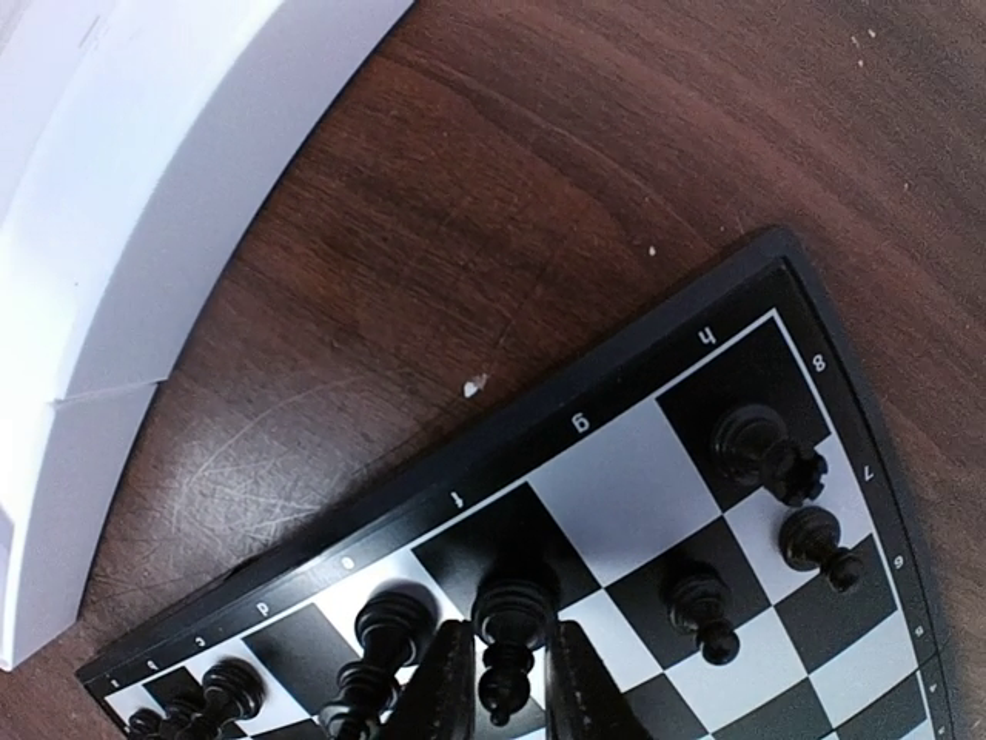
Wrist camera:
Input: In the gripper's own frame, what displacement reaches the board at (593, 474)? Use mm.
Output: 18 mm right, 23 mm up, 27 mm forward
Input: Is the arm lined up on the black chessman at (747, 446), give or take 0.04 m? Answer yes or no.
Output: No
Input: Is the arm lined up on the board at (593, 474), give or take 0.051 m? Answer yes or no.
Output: Yes
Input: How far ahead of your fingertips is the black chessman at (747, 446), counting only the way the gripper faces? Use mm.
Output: 18 mm
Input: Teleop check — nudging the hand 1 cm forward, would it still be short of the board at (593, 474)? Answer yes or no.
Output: Yes
